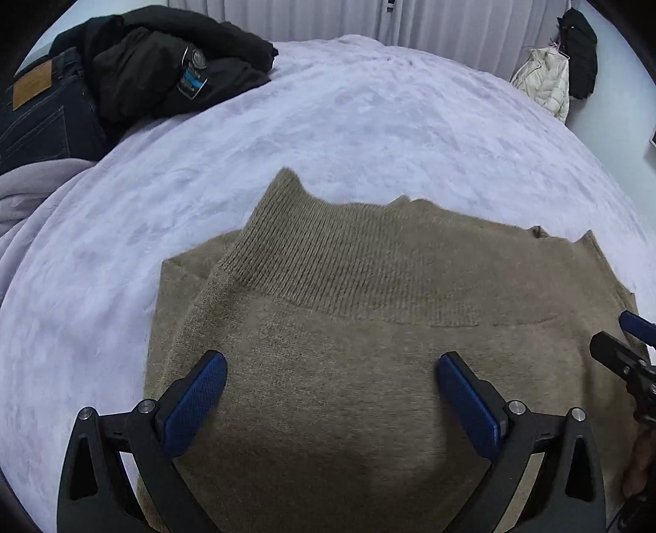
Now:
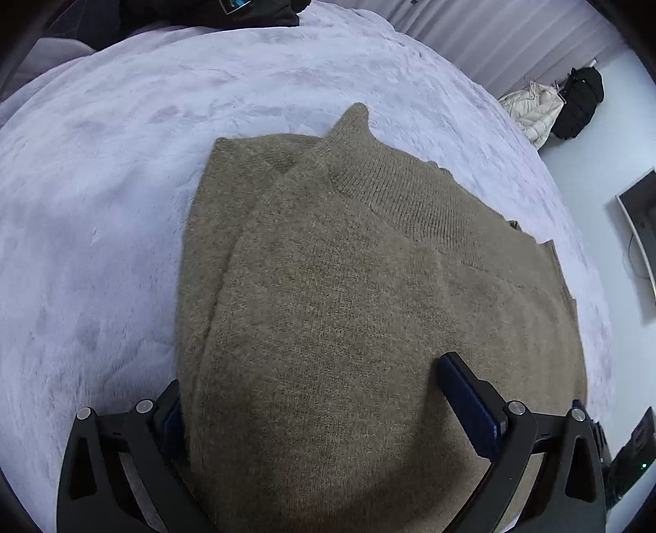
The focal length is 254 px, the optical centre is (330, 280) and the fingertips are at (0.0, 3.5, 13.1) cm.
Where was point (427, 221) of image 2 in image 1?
[379, 288]
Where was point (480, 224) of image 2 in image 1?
[470, 260]
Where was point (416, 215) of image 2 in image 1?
[363, 285]
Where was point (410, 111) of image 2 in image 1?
[383, 139]
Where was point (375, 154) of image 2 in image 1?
[305, 227]
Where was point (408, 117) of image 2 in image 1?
[379, 149]
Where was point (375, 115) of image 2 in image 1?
[334, 163]
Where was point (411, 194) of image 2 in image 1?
[355, 260]
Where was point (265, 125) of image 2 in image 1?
[211, 226]
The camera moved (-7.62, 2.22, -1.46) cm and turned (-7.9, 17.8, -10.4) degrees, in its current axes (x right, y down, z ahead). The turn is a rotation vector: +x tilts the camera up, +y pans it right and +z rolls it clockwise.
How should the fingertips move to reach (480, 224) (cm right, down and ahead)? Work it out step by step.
Match in image 1: (470, 260)
Lens distortion: too large to triangulate
Depth ≈ 17.5 cm
Right of the camera ≈ 12.1 cm
Down from the camera ≈ -4.4 cm
From the fingertips = (right, down, depth) − fingertips = (12.1, -4.4, 17.5) − (0.0, 3.5, 13.1) = (12.1, -7.9, 4.4) cm
Is that point where the fingertips would close? no
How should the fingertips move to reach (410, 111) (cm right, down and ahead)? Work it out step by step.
Match in image 1: (383, 139)
Lens distortion: too large to triangulate
Depth ≈ 22.6 cm
Right of the camera ≈ 8.9 cm
Down from the camera ≈ -18.7 cm
From the fingertips = (right, down, depth) − fingertips = (8.9, -18.7, 22.6) − (0.0, 3.5, 13.1) = (8.9, -22.2, 9.5) cm
Is that point where the fingertips would close? no
